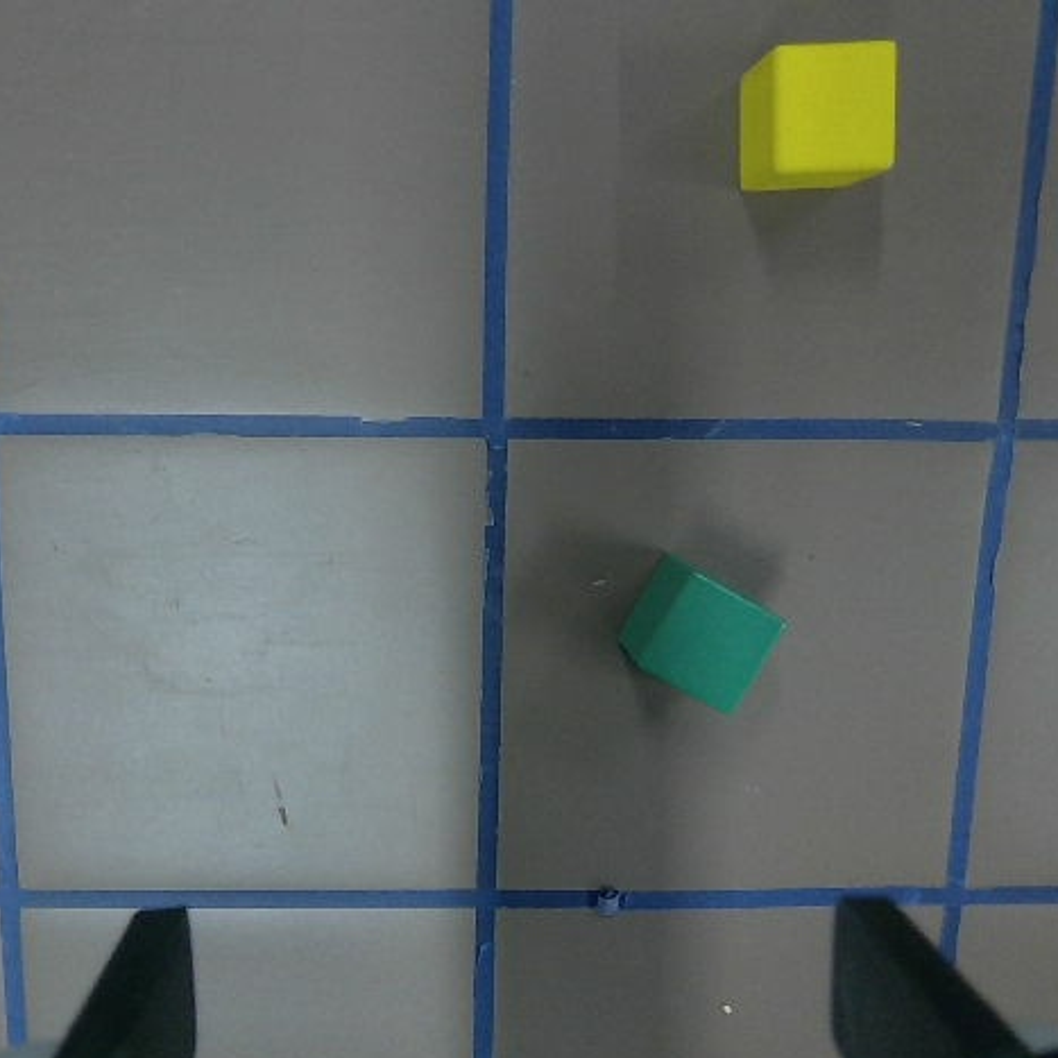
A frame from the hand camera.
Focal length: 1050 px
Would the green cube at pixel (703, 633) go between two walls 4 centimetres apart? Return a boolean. False
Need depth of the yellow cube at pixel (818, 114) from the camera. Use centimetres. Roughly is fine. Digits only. 42
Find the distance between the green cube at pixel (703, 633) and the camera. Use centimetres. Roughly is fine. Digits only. 45
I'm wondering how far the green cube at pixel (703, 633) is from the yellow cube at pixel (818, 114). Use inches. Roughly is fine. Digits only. 9
